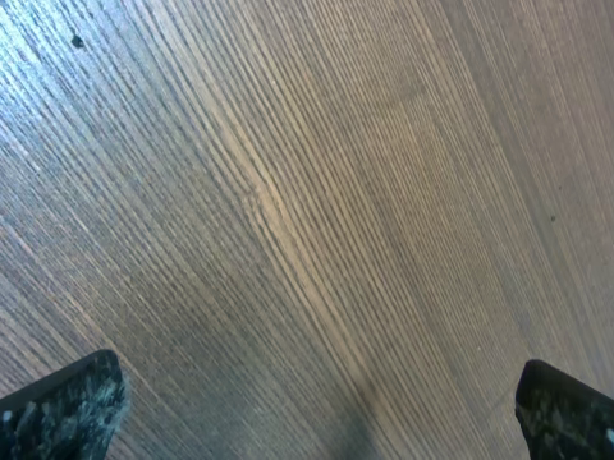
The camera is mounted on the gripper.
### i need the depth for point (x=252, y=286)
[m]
0.148 m

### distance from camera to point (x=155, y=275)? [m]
0.132 m

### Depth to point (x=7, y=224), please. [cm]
11.4 cm

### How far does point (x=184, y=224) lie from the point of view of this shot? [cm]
13.7 cm

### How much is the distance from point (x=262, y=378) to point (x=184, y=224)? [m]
0.062 m

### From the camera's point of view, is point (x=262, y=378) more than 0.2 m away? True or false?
False

